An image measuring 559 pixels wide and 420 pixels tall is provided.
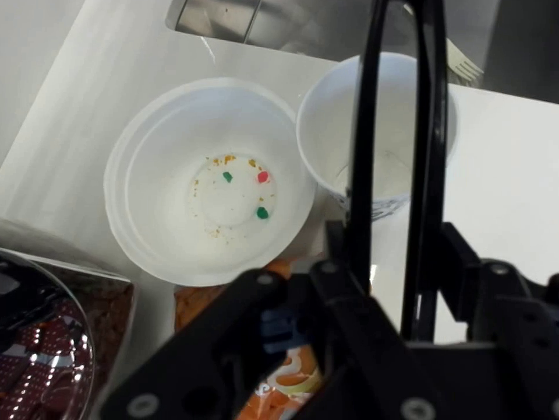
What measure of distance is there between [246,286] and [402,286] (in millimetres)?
225

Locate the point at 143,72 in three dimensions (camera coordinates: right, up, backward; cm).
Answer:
(-12.7, 12.9, -41.2)

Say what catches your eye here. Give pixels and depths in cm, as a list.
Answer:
- cup [329,128]: 28.0 cm

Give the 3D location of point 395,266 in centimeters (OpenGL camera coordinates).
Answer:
(8.8, -4.3, -31.9)

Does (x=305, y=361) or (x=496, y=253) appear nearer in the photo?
(x=305, y=361)

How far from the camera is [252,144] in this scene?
360 millimetres

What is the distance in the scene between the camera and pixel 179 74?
1.327 feet

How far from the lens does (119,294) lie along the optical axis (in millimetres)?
275

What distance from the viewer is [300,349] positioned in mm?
236

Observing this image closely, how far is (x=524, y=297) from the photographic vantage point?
106 mm

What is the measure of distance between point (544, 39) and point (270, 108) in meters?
0.42

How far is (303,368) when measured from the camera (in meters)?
0.23

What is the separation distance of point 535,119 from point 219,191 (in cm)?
26.2

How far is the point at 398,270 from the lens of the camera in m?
0.32

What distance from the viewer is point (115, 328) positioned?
27.1 cm

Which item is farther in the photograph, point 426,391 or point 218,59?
point 218,59

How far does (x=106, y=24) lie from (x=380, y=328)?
0.45 meters
